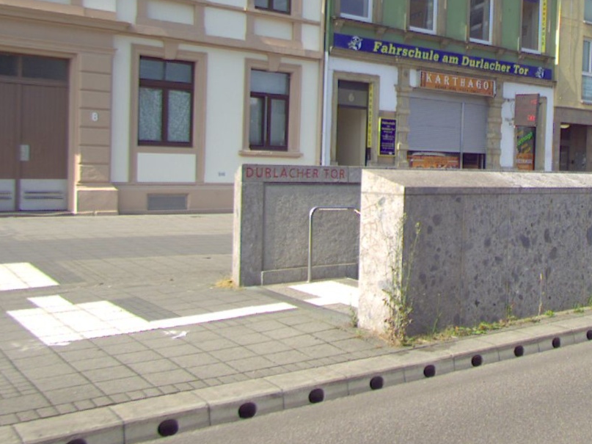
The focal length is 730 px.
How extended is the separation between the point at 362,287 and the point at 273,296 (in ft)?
6.42

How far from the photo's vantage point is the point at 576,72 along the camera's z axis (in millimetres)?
23503

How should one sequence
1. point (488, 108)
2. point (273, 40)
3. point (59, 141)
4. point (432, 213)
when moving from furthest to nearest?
point (488, 108) > point (273, 40) > point (59, 141) > point (432, 213)

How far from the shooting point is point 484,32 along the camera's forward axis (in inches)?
851

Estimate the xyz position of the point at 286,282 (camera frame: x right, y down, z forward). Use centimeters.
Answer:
(-8, 65, 834)

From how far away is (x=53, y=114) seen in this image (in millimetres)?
15356

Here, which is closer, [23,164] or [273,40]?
[23,164]

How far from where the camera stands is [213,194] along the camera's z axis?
796 centimetres

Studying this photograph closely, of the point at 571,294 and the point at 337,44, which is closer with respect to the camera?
the point at 571,294

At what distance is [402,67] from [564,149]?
947cm

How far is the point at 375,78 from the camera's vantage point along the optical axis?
1948cm

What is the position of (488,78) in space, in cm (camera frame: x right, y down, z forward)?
(585, -420, 2142)

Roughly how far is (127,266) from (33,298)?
2.07m

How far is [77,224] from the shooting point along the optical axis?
46.8 feet

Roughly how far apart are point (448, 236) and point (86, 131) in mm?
11073

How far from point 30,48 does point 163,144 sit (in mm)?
3247

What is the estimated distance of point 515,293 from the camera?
6.75 meters

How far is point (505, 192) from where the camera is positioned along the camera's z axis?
258 inches

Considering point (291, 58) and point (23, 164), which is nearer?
point (23, 164)

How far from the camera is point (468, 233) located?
6.36 m

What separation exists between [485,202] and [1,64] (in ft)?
38.5

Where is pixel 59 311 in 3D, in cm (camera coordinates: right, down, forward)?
(-212, 78, 723)

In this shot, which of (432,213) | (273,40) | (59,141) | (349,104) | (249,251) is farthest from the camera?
(349,104)
